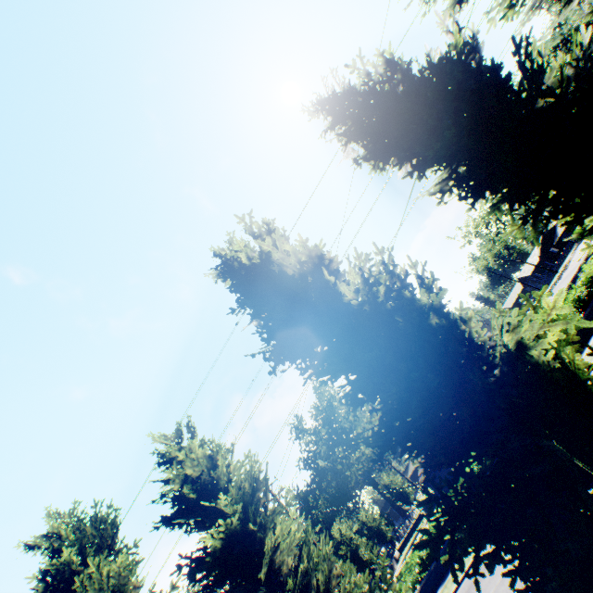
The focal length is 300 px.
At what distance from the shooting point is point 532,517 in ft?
14.2

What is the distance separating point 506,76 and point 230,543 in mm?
11134

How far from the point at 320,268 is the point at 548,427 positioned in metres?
4.96

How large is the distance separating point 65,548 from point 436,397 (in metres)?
11.6

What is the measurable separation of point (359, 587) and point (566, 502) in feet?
17.6

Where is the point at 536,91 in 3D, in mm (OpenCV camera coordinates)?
(4447, -3796, 5484)

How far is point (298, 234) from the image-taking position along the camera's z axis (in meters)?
6.71

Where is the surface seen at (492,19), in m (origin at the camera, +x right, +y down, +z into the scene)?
(5.62, -7.94, 8.51)

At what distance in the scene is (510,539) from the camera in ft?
14.1

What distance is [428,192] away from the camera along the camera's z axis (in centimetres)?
757

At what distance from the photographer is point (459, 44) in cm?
602

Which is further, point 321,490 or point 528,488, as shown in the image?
point 321,490

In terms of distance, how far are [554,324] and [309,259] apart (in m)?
4.89

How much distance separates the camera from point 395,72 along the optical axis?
7.43 metres

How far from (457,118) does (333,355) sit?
581cm

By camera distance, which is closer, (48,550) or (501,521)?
(501,521)

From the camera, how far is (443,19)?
642 cm

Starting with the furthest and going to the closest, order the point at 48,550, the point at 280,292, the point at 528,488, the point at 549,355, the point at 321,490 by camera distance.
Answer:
the point at 321,490 > the point at 48,550 > the point at 280,292 > the point at 549,355 > the point at 528,488

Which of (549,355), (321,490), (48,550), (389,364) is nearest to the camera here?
(549,355)

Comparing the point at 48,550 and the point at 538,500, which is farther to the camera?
the point at 48,550

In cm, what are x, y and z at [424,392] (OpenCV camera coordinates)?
(228, 171, 528)

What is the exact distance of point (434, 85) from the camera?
231 inches

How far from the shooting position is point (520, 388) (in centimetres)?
444
